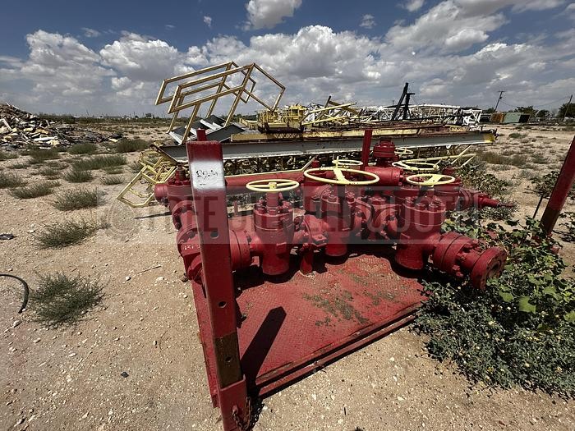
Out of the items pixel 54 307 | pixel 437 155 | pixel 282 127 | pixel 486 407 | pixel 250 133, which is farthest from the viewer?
pixel 437 155

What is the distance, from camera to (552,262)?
92.7 inches

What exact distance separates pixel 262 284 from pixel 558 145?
24.8m

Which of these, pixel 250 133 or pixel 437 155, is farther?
pixel 437 155

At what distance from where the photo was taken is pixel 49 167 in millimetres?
10484

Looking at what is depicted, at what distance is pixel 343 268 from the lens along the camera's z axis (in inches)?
125

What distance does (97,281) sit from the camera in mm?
3426

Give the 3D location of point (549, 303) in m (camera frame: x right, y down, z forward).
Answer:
(2.29, 0.77, 2.20)

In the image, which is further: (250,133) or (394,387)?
(250,133)

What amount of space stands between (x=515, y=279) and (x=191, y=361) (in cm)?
318

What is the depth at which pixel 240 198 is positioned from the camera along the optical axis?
23.2 ft

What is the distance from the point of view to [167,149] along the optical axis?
468 centimetres

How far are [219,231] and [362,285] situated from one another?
2.19m

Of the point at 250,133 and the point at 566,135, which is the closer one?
the point at 250,133

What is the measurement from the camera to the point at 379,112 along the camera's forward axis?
22438 millimetres

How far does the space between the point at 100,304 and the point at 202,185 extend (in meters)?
2.91

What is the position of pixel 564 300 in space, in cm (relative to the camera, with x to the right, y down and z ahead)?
(237, 72, 216)

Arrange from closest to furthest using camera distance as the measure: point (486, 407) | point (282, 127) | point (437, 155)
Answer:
point (486, 407) → point (282, 127) → point (437, 155)

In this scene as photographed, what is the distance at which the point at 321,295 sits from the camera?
275 cm

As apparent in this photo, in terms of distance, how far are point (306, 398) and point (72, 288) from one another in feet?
10.3

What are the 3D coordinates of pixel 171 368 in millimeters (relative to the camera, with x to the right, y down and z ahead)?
(-1049, 1379, 2275)

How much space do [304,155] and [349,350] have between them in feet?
15.8

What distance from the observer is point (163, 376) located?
2.20m
